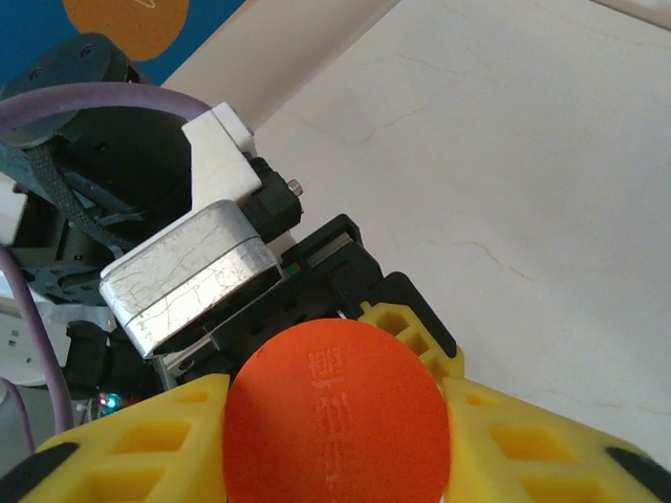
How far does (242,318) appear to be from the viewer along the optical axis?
165 millimetres

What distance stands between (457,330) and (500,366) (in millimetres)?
52

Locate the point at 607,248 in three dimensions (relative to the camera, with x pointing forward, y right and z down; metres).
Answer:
(0.379, 0.254, -0.002)

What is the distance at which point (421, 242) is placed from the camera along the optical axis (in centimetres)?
47.0

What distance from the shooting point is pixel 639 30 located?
445 mm

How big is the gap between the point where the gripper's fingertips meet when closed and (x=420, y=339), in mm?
70

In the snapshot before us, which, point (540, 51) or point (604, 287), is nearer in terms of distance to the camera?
point (604, 287)

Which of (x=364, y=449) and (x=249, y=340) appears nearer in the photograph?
(x=364, y=449)

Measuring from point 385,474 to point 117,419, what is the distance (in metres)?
0.048

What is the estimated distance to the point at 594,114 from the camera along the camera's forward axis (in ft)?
1.419

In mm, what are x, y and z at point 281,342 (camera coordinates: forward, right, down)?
(84, -11, 18)

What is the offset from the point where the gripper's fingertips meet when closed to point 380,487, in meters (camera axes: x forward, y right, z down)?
(-0.021, 0.007, 0.008)

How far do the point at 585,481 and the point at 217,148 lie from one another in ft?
0.377

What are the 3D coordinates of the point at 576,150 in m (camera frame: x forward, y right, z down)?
(0.427, 0.254, -0.106)

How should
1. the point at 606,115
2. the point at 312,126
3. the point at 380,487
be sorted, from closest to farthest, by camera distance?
the point at 380,487 → the point at 606,115 → the point at 312,126

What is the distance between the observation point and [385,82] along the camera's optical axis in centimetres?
59.3

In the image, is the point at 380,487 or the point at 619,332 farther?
the point at 619,332

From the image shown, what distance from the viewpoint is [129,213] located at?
0.600ft

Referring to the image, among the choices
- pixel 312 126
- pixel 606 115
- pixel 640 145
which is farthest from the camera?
pixel 312 126

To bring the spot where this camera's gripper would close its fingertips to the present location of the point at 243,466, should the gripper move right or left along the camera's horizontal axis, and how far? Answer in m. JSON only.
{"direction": "left", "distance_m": 0.018}

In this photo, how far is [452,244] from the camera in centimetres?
45.2

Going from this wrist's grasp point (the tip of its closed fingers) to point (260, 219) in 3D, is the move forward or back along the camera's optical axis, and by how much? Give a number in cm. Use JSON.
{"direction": "forward", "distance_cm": 2.5}

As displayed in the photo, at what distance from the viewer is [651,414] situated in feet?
1.049

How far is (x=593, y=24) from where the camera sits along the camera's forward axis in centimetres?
47.3

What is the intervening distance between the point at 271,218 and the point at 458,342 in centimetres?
33.8

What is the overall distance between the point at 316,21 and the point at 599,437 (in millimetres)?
745

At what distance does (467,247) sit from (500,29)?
0.309 meters
